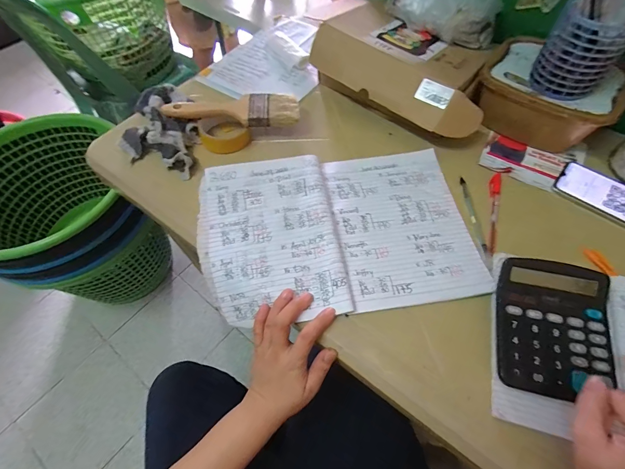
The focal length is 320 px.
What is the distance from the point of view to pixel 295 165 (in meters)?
0.492

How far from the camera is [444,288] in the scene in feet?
1.345

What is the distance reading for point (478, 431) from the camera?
1.102 ft

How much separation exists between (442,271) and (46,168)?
1.142 m

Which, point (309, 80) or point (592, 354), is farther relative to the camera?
point (309, 80)

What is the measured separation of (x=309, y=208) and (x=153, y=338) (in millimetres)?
888

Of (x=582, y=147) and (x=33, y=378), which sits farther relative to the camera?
(x=33, y=378)

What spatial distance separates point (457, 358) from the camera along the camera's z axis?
0.367 metres

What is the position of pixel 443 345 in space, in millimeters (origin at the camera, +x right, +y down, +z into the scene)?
(153, 130, 376)

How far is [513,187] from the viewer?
502 millimetres

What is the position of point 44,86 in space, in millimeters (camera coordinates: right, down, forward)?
(-1599, -881, 1918)

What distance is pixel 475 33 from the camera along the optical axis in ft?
1.741

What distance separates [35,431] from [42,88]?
1943 mm

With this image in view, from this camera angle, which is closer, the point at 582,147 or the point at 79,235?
the point at 582,147

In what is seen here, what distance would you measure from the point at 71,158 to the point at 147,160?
674 millimetres

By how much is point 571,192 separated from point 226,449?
1.915 feet

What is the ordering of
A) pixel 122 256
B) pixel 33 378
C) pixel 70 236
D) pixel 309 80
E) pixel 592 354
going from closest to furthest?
pixel 592 354
pixel 309 80
pixel 70 236
pixel 122 256
pixel 33 378

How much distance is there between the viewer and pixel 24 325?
3.523ft

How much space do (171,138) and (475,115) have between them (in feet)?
1.581

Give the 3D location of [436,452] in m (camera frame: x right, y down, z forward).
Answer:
(0.263, 0.461, 0.681)

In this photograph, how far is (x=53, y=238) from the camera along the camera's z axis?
0.686 meters

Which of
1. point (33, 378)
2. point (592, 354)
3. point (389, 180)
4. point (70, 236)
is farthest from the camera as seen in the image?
point (33, 378)

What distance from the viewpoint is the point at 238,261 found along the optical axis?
1.406 ft
